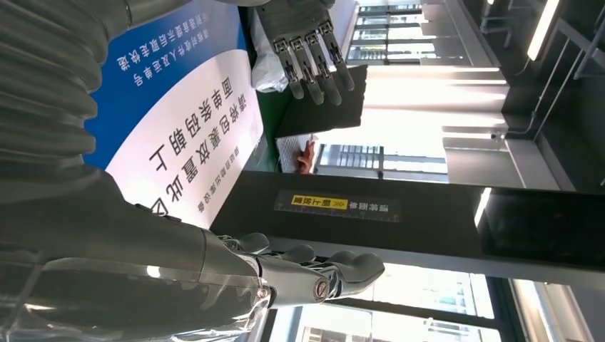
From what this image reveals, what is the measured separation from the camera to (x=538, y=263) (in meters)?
0.368

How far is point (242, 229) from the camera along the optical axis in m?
0.476

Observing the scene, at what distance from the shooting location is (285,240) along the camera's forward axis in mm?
461

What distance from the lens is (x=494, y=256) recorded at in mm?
377

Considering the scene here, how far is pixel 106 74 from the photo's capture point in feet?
0.887

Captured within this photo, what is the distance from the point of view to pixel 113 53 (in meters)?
0.277

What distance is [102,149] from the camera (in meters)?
0.271

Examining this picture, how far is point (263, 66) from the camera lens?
22.78 inches

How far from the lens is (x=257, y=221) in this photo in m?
0.483
